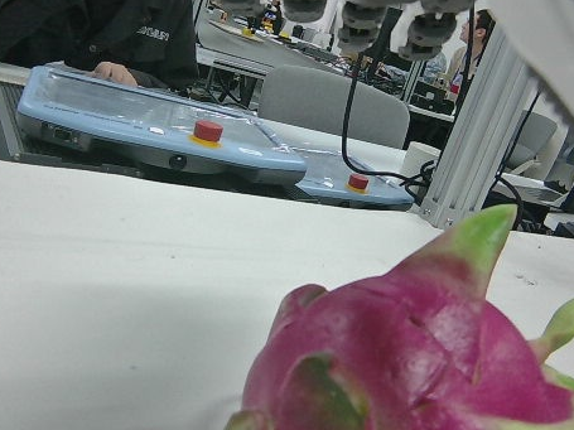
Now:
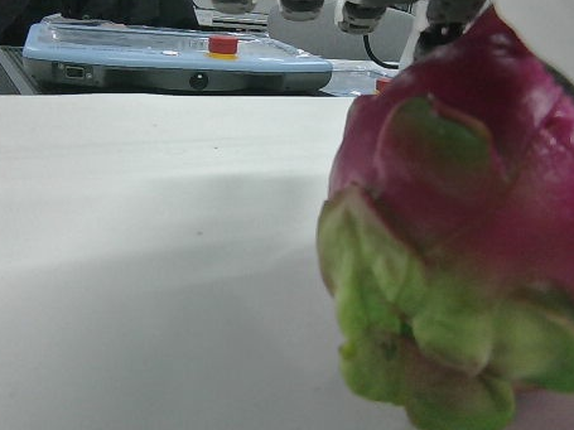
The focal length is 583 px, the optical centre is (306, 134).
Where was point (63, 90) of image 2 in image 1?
[47, 149]
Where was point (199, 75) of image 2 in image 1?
[179, 157]
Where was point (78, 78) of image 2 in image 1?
[64, 140]
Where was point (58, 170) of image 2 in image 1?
[20, 268]
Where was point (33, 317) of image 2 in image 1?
out of view
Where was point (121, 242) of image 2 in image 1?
[59, 372]
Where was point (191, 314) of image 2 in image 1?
out of view
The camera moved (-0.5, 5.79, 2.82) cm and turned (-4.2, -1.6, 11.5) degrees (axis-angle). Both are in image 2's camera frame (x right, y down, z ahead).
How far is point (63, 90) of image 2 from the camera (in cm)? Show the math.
Same point in image 1: (47, 149)
Lens distortion: small
Without the rotation = (47, 149) rotated by (4.2, 1.6, -11.5) degrees = (71, 156)
Parallax in y = 156 - 90 = 66 px
Pixels from centre = 156 - 134 = 22 px
Depth = (focal length * move down - pixels from centre * move ahead) / parallax = (583 * 5.79 - 22 * 2.82) / 66 = (3375.57 - 62.04) / 66 = 3313.53 / 66 = 50.2 cm
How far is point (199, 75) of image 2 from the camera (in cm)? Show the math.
Same point in image 1: (179, 157)
Lens distortion: small
Without the rotation = (179, 157) rotated by (4.2, 1.6, -11.5) degrees = (199, 138)
Parallax in y = 138 - 75 = 63 px
Pixels from centre = 138 - 134 = 4 px
Depth = (focal length * move down - pixels from centre * move ahead) / parallax = (583 * 5.79 - 4 * 2.82) / 63 = (3375.57 - 11.28) / 63 = 3364.29 / 63 = 53.4 cm
